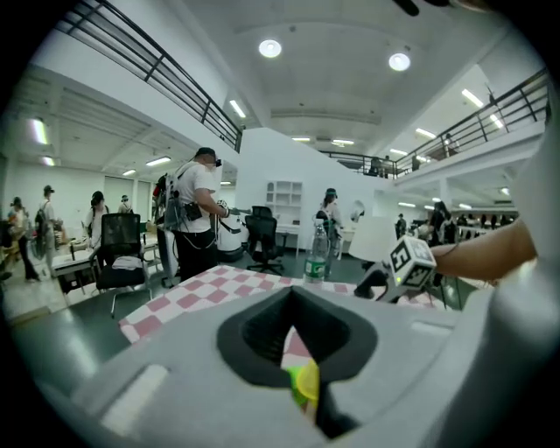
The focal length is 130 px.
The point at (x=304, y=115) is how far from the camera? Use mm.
about 4531 mm
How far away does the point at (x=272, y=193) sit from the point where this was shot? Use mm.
about 3135 mm
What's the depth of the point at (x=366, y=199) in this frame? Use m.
about 2.985 m
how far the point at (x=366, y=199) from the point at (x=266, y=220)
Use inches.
about 104.7 in
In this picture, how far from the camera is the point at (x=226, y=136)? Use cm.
about 289.2 cm
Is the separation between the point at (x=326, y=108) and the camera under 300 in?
yes
